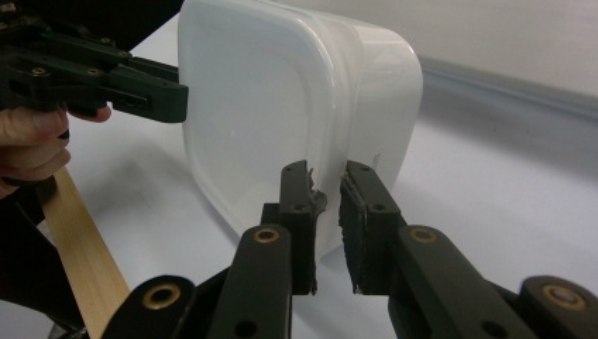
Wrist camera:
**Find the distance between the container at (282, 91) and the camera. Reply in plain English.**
Looks like 124mm.

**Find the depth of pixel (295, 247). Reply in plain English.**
Somewhere near 75mm.

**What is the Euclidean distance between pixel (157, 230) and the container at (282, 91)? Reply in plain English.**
Best guess: 170mm.

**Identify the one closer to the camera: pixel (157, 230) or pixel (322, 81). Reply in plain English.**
Should be pixel (322, 81).

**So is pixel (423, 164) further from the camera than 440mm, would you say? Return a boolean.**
false

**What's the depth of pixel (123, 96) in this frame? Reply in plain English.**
169mm from the camera.

